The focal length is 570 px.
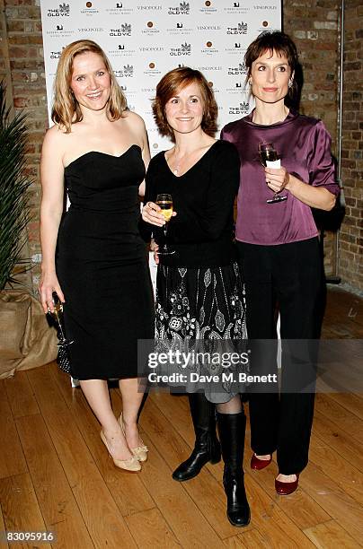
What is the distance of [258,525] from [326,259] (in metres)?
3.75

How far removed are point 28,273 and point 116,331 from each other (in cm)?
223

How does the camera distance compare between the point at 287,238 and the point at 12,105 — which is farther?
the point at 12,105

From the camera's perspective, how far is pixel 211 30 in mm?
3541

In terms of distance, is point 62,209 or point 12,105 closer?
point 62,209

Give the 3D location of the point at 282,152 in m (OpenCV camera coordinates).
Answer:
(0.38, -0.46, 2.16)

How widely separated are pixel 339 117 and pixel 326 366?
267 cm

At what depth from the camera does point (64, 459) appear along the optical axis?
9.18 feet

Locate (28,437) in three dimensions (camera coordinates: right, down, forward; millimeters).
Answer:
(-818, 871, 3039)

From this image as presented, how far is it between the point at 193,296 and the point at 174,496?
92 centimetres

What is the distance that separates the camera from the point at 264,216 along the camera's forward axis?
7.30ft

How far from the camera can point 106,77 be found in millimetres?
2389

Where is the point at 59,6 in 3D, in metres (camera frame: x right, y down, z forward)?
(-0.71, -1.57, 3.34)

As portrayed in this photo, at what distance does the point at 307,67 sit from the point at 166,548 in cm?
436

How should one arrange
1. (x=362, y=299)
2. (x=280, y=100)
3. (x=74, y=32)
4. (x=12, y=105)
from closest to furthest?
(x=280, y=100)
(x=74, y=32)
(x=12, y=105)
(x=362, y=299)

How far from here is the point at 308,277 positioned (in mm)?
2219

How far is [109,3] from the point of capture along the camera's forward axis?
3408 millimetres

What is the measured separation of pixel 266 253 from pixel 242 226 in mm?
153

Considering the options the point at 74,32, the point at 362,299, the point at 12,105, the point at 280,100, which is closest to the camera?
the point at 280,100

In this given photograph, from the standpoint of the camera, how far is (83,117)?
2.44 metres

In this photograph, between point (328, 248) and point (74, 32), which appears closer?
point (74, 32)

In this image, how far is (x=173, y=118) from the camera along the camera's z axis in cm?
219

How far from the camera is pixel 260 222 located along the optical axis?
2.24 metres
